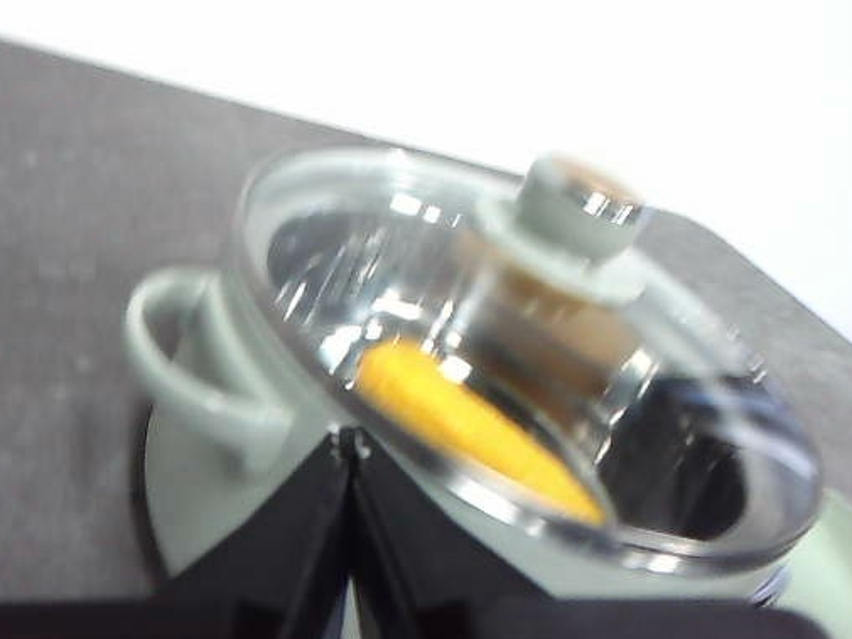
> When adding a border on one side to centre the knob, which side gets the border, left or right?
right
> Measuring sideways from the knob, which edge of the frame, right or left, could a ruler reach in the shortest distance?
right
